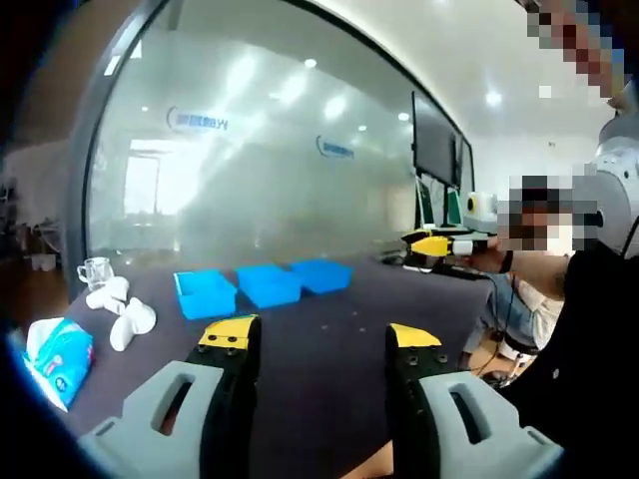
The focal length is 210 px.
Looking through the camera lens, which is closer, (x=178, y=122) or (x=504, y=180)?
(x=178, y=122)

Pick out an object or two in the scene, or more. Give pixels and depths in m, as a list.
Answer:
- dark table (329, 349): 0.289 m

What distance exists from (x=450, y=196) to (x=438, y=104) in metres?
1.365

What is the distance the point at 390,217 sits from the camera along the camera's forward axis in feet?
4.295

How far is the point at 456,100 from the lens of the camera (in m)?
1.820

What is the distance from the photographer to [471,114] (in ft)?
6.701

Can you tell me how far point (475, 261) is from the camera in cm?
30.1

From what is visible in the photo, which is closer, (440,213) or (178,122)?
(178,122)

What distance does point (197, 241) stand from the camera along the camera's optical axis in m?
0.623

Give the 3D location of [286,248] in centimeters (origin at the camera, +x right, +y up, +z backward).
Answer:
(-16.1, -7.0, -85.4)

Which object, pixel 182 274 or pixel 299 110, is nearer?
pixel 182 274

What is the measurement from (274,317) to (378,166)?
3.504 ft

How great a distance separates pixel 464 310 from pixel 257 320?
1.582ft

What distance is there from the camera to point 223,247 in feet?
2.251

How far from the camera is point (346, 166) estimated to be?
102.5 cm

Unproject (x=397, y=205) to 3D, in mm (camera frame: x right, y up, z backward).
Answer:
(483, 179, -1351)

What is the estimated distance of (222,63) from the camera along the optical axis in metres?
0.556

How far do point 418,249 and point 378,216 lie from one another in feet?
3.169
